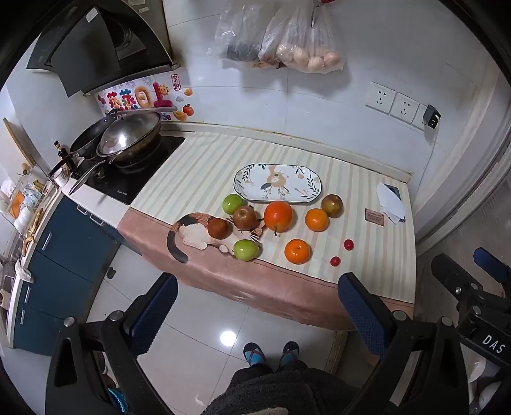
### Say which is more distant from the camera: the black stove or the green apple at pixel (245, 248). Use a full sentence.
Seen from the camera, of the black stove and the green apple at pixel (245, 248) the further one is the black stove.

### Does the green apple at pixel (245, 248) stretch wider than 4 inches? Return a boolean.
false

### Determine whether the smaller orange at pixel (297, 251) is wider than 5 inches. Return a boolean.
false

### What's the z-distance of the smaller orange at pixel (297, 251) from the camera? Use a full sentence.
Seen from the camera, the smaller orange at pixel (297, 251) lies at a depth of 17.9 inches.

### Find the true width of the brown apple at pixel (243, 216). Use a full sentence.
A grasp on the brown apple at pixel (243, 216) requires a jaw opening of about 2.4 inches.

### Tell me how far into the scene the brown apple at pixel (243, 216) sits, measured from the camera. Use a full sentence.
From the lens, the brown apple at pixel (243, 216) is about 19.5 inches away.

